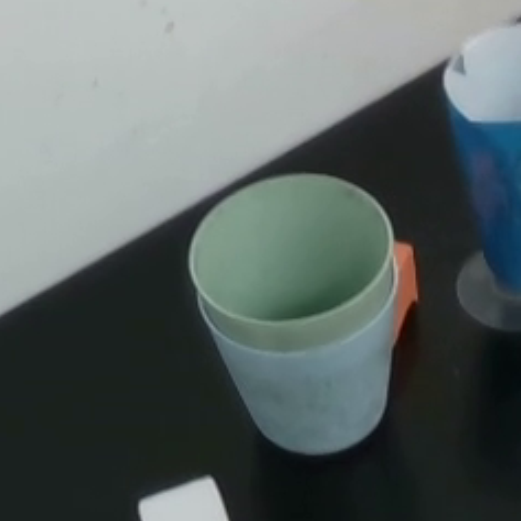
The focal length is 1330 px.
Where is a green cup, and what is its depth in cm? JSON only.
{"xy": [291, 264], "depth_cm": 57.4}
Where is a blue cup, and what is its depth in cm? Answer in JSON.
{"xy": [515, 82], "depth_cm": 54.8}
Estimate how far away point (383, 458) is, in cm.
57.9
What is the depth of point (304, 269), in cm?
57.4
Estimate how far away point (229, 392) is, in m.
0.62
